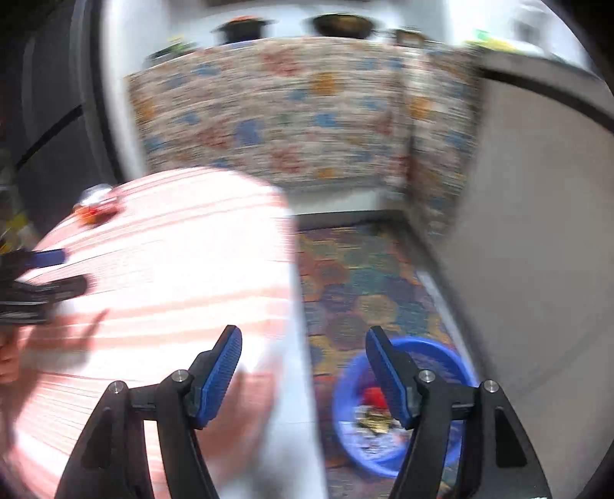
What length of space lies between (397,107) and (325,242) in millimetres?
637

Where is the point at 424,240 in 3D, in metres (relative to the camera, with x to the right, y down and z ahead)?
(0.470, -0.089, 0.826)

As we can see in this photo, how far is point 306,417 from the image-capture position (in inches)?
19.10

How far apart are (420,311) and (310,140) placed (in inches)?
28.05

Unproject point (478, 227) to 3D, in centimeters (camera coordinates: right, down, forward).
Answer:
(48.5, -10.0, 51.3)

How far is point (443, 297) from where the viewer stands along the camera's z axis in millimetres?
723

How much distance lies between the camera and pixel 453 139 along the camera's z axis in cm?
49.2

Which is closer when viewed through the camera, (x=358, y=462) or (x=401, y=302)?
(x=358, y=462)

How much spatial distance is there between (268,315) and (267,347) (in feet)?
0.093

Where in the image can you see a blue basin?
(348, 397)

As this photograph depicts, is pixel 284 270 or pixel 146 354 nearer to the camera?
pixel 146 354

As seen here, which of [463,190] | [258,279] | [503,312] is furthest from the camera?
[463,190]

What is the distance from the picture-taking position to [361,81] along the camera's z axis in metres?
0.605

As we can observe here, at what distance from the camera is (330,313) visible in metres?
0.748

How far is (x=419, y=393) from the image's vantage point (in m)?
0.063

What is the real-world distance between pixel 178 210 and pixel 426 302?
2.628ft

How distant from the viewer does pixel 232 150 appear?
2.429 ft

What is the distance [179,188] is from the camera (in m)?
0.398
